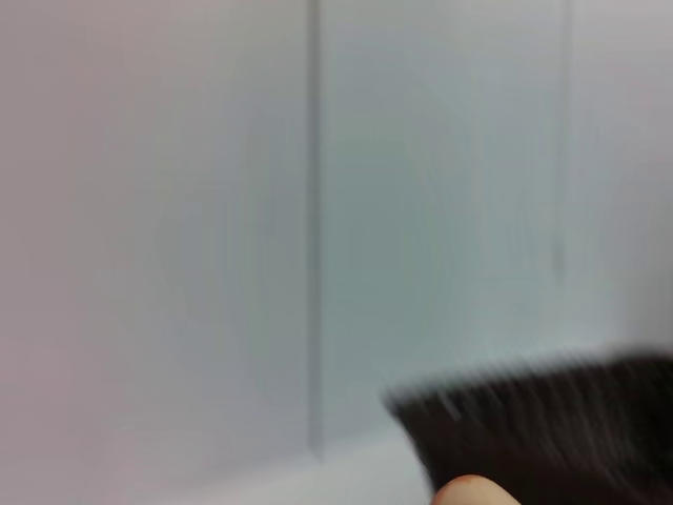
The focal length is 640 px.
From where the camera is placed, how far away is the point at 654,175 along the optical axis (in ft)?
2.701

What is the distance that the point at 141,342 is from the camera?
0.406 meters

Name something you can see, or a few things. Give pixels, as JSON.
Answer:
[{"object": "basket", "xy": [547, 422]}, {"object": "pastry", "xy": [475, 490]}]

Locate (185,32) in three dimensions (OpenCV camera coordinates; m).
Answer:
(-0.090, -0.140, 0.405)

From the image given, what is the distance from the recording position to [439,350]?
23.17 inches

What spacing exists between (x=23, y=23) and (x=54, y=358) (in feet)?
0.609

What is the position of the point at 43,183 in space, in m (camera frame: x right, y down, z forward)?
(-0.159, -0.040, 0.360)

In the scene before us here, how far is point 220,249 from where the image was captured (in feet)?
1.429

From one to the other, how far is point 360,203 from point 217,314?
0.148 m

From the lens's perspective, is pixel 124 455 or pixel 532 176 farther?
pixel 532 176

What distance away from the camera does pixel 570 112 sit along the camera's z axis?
2.244ft

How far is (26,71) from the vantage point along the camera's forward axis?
34.9 centimetres

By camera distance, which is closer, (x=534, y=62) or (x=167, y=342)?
(x=167, y=342)

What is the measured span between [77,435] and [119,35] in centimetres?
23.8

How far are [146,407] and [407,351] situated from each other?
0.238 m

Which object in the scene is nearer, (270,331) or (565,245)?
(270,331)

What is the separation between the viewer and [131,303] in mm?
400

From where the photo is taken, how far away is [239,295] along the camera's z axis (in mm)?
449
